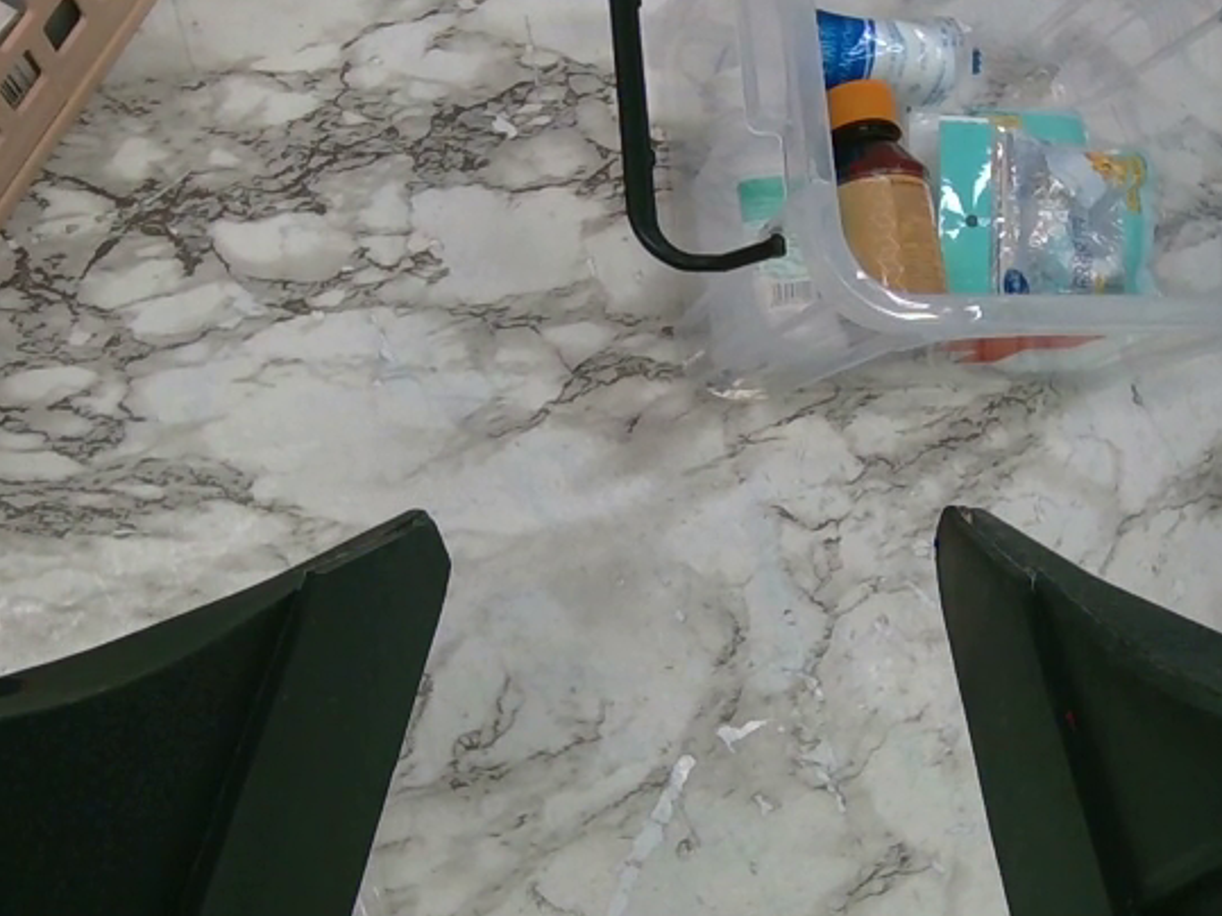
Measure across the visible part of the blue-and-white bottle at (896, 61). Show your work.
Actual span ≈ 2.6 cm
Opposite edges: (894, 92), (900, 20)
Apparent span = √((900 - 894)² + (92 - 20)²) = 72 px
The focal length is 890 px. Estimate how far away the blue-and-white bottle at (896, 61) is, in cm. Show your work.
Distance = focal length · actual span / apparent span = 890 · 2.6 / 72 = 32.1 cm
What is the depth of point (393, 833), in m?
0.259
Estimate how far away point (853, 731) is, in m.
0.316
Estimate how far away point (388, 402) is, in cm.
27.9
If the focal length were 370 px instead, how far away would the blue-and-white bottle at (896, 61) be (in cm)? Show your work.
Distance = focal length · actual span / apparent span = 370 · 2.6 / 72 = 13.4 cm
